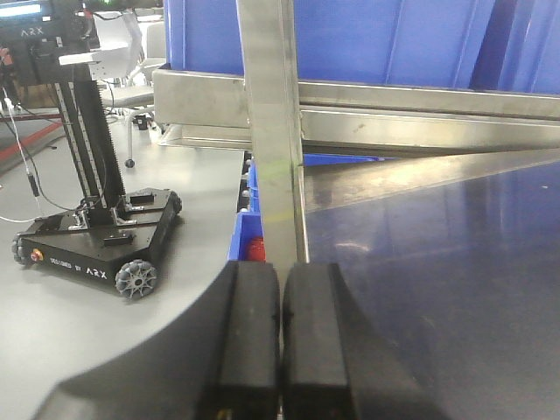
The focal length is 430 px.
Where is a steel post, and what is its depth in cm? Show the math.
Pixel: (273, 131)
Edge pixels: (252, 143), (301, 140)
Size in the image = sqrt((301 - 252)**2 + (143 - 140)**2) = 49 px
Physical size ~ 6.3 cm
Depth = focal length * physical size / size in the image = 430 * 6.3 / 49 = 55.3 cm
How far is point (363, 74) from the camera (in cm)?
61.9
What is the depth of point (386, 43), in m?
0.603
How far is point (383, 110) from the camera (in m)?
0.578
